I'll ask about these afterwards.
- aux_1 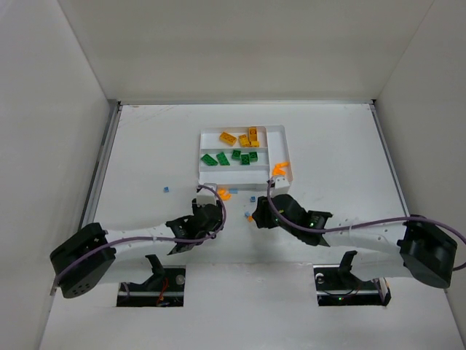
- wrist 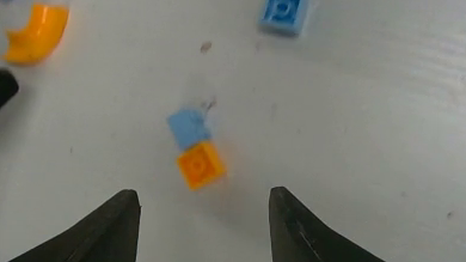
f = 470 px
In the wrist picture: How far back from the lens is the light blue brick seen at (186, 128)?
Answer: Roughly 20.1 centimetres from the viewpoint.
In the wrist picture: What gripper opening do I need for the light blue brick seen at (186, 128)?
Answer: 1.5 centimetres or so.
